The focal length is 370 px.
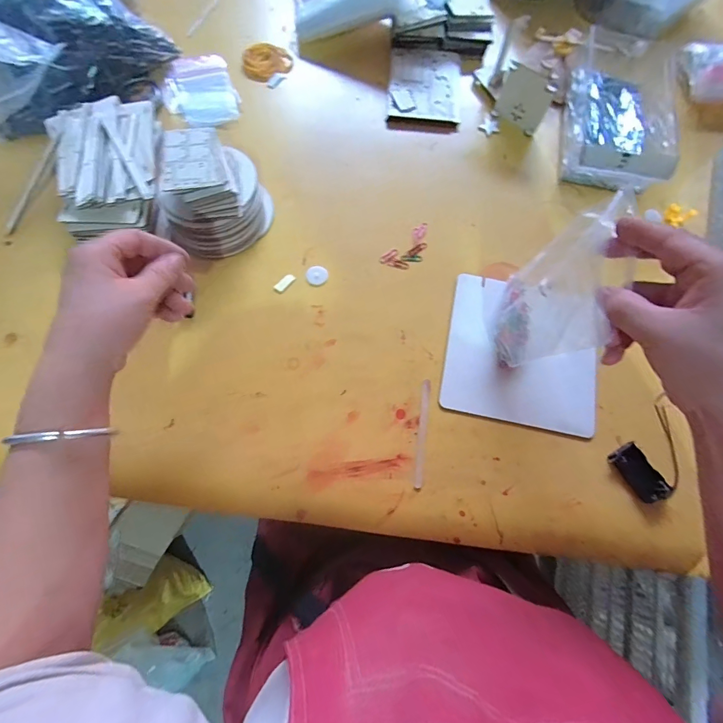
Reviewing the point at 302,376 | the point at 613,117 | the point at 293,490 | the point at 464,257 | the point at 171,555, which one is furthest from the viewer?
the point at 171,555

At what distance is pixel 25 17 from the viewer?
0.49m

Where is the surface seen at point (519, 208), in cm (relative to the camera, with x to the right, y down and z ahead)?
(22.8, -22.1, 53.7)

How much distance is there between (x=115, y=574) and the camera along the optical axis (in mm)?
737

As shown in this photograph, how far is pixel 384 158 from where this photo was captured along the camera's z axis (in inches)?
20.94

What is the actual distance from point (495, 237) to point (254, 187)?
1.089 feet

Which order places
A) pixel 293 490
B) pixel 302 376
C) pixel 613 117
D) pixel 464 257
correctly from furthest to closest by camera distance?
pixel 613 117 > pixel 464 257 > pixel 302 376 > pixel 293 490

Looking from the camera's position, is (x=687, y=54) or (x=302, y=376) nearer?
(x=302, y=376)

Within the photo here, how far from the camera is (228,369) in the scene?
1.468 ft

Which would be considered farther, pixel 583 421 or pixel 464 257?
pixel 464 257

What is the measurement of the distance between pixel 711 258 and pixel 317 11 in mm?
679

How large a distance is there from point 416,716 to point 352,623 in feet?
0.25

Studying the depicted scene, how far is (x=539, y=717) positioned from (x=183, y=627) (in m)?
1.11

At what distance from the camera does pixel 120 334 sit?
29.3 centimetres

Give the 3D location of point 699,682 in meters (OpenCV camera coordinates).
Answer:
(0.388, 0.369, 0.428)

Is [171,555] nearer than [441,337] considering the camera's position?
No

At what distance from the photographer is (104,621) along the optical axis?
0.80 metres

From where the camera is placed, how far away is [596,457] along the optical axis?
0.42 metres

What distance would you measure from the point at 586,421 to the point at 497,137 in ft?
1.43

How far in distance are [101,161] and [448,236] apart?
1.513ft

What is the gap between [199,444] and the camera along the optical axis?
1.368 feet

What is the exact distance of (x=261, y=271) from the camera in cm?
48.9

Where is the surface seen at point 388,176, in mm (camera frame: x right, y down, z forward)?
(39, -261, 526)
